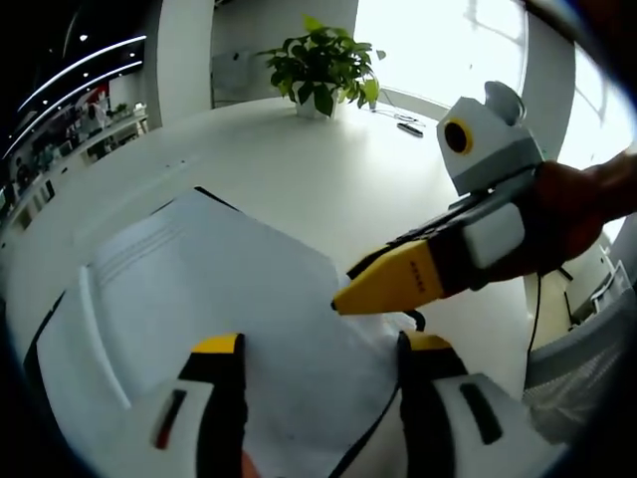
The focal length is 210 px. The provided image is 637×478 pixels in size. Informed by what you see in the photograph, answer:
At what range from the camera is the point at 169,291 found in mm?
133

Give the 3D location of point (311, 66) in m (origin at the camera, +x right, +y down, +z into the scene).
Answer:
(-0.029, -0.495, 0.452)

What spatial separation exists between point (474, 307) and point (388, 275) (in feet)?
0.514

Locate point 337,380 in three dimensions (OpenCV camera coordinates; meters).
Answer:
(0.010, 0.083, 0.102)

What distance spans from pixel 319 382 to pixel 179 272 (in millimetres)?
140

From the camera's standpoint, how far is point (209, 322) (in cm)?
12.3

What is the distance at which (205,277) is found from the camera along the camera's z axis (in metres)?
0.150

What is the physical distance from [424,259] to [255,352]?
109 millimetres

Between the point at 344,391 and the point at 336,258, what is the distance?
0.118m

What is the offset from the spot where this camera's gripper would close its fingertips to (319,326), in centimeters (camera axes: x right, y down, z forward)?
(-0.4, -0.3, 1.1)

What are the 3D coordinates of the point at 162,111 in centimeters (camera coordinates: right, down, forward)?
(-182.8, -147.3, 155.2)

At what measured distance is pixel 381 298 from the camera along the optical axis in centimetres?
8.2

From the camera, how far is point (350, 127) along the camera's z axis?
552mm

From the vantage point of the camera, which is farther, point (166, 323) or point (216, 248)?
point (216, 248)

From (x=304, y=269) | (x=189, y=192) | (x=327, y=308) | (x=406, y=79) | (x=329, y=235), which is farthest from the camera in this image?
(x=406, y=79)

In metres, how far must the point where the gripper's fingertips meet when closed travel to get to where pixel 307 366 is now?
0.022

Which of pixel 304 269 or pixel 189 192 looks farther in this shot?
pixel 189 192

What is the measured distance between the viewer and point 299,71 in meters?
0.468

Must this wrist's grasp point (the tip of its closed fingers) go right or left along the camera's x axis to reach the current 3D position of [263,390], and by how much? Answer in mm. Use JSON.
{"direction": "left", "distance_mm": 37}

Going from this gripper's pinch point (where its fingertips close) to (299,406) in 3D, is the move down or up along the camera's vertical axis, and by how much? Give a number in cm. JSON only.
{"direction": "down", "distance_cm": 3.6}

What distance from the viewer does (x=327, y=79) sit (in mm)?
472

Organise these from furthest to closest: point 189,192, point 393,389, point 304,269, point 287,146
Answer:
1. point 287,146
2. point 189,192
3. point 304,269
4. point 393,389

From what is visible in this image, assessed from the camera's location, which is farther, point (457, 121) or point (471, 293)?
point (471, 293)

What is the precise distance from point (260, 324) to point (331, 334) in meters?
0.047

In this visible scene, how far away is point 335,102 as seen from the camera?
53.5cm

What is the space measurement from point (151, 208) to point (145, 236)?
0.074 metres

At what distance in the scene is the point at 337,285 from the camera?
0.507ft
